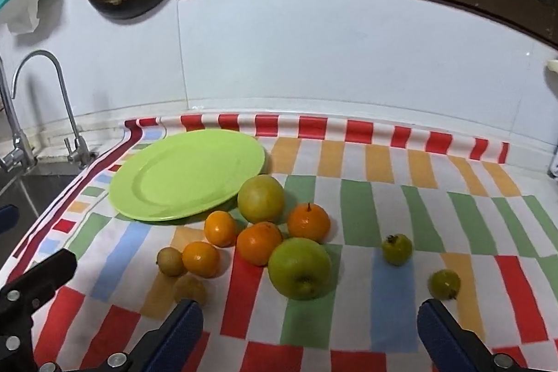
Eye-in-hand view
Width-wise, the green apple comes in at 49 millimeters.
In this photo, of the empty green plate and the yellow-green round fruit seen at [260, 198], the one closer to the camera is the yellow-green round fruit.
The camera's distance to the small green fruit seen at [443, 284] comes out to 217 millimeters.
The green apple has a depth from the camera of 205 millimeters.
